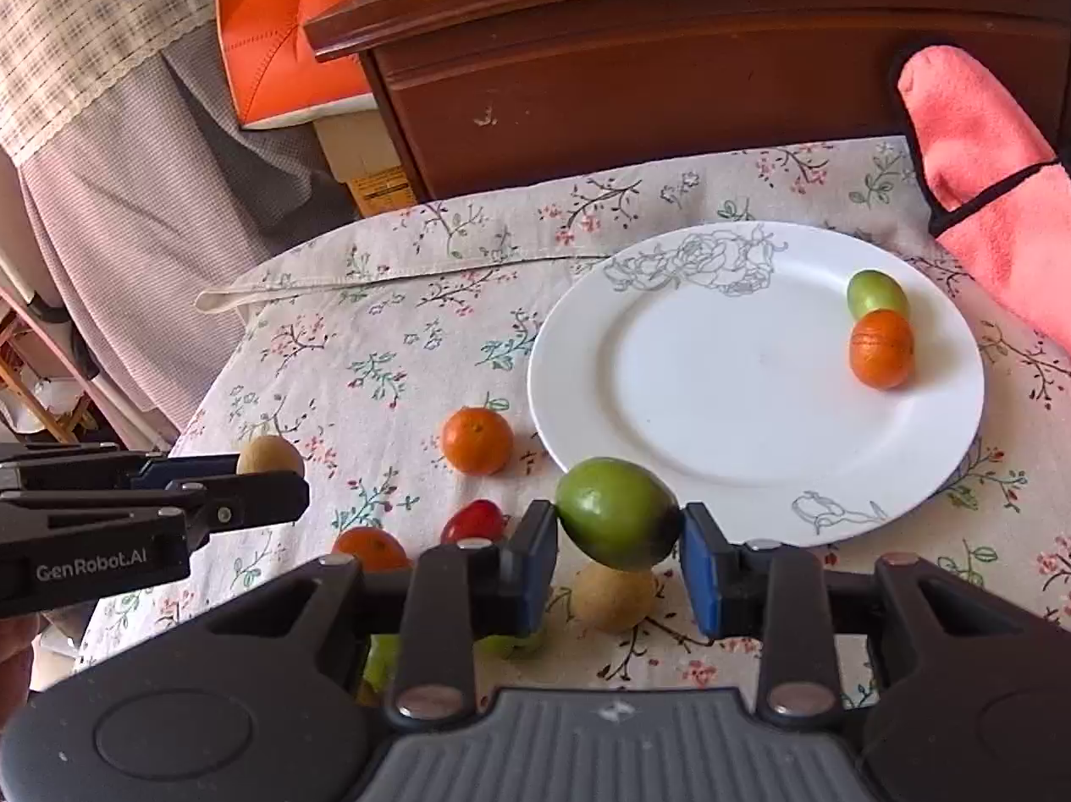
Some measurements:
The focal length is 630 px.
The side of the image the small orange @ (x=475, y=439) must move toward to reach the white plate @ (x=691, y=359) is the right.
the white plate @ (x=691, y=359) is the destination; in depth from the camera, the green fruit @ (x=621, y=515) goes farther
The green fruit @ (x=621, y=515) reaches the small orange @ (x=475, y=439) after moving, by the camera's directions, 59 mm left, 3 mm up and 119 mm forward.
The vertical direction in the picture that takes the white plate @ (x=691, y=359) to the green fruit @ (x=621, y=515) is down.
